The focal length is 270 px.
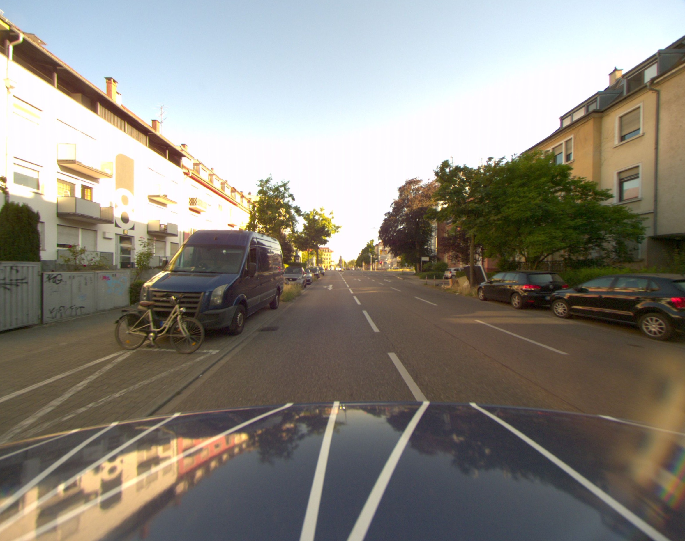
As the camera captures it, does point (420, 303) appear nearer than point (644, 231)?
Yes

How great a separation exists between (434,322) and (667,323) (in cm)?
468

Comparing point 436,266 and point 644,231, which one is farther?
point 436,266

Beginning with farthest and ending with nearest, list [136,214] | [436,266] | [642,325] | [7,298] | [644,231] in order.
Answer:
[436,266] > [136,214] > [644,231] > [642,325] > [7,298]

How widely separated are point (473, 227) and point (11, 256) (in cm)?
1921

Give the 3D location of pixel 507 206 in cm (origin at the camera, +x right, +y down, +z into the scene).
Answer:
(845, -329, 1377)

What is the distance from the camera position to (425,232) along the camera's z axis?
48217 millimetres

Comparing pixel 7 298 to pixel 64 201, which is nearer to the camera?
pixel 7 298

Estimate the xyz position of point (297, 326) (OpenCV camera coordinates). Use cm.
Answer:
(-131, 160, 763)

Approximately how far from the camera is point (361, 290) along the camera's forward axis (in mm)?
17265

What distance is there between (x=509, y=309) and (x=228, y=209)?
3397 centimetres

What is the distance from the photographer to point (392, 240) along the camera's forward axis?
45.9 m

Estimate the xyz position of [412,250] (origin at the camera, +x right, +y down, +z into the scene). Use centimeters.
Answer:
(1253, -368, 4813)

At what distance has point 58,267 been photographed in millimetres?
10942

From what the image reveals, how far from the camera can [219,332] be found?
17.5 feet

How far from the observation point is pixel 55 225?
13.4 meters

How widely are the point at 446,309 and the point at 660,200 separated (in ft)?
50.3

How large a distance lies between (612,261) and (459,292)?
10796 millimetres

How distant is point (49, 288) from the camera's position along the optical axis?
254 inches

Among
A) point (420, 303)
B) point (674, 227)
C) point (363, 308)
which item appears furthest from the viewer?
point (674, 227)

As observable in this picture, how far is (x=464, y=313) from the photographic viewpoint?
962 cm

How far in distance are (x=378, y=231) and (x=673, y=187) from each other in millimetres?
37415

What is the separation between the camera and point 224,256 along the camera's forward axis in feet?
21.2
